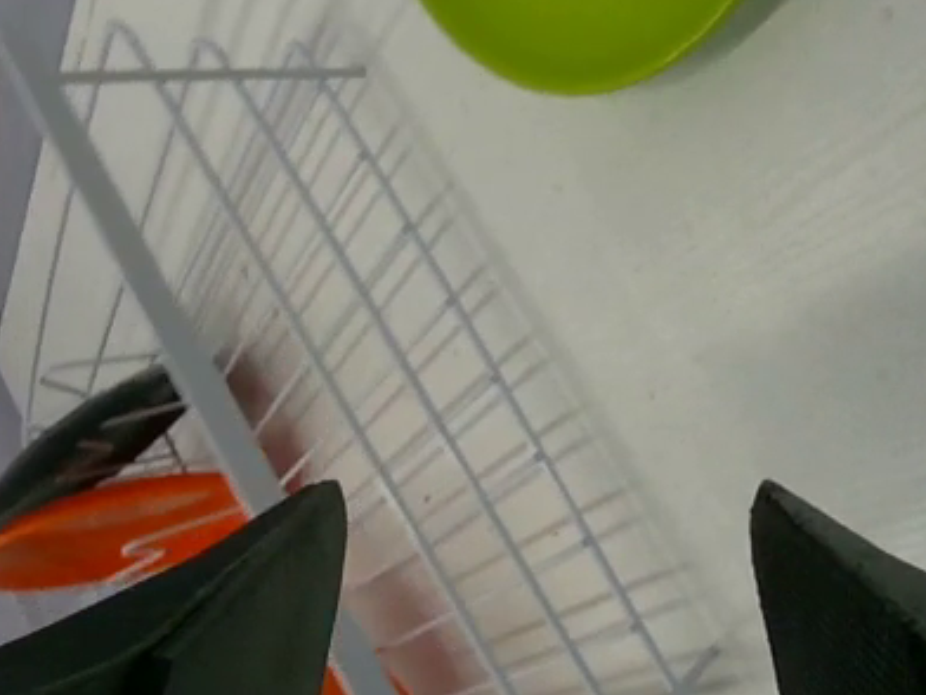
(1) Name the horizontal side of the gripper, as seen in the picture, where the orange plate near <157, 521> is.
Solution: Left
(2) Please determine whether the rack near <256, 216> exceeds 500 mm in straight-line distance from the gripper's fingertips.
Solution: Nope
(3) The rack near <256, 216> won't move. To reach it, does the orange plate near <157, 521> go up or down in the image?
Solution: Up
